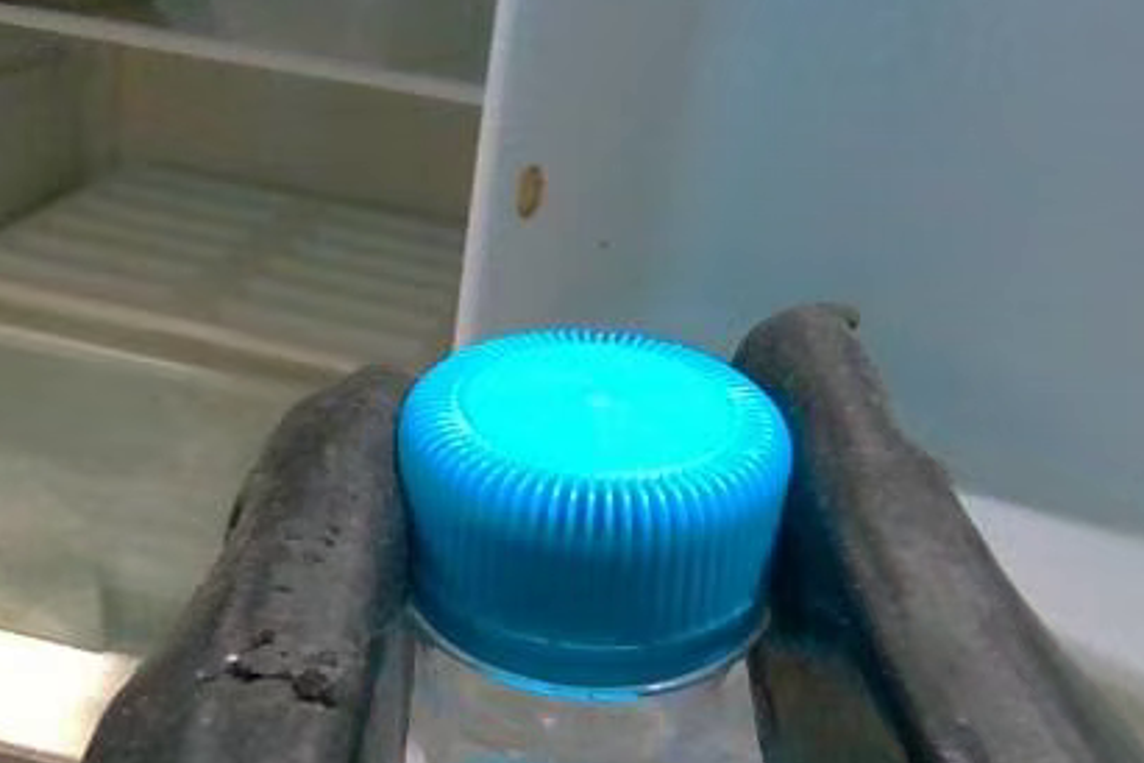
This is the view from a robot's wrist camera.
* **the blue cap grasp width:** 26 mm.
